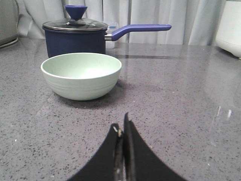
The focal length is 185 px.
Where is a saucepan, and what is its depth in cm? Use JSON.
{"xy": [75, 38], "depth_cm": 43.4}
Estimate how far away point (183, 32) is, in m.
0.713
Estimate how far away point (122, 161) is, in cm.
8.9
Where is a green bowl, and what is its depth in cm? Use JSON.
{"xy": [81, 75], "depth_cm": 38.1}
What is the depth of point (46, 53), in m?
0.565
